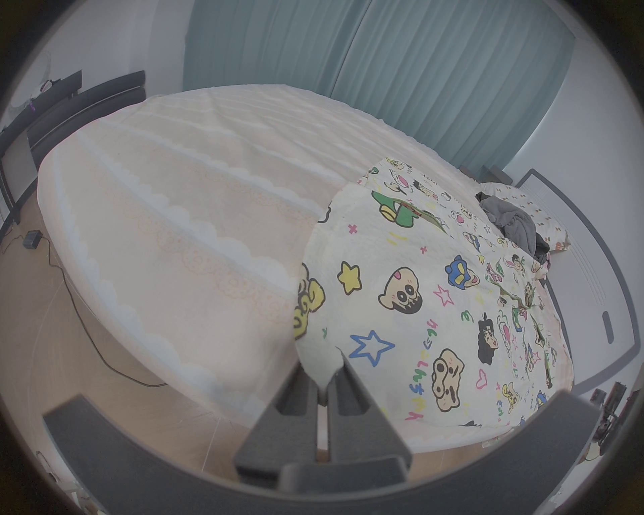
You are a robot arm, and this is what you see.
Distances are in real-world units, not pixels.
[INFO] distance the spot at [436, 361] to the spot at [280, 333]: 10.9 centimetres
[INFO] the spot at [285, 333] vs the spot at [354, 263] farther: The spot at [354, 263]
[INFO] distance the spot at [248, 319] to the spot at [456, 174]: 106.7 centimetres
[INFO] viewer distance to the spot at [248, 319]: 8.9 centimetres
[INFO] the spot at [436, 361] depth value: 9.8 centimetres
[INFO] line length the spot at [463, 168] to the spot at [285, 333]: 194.7 centimetres
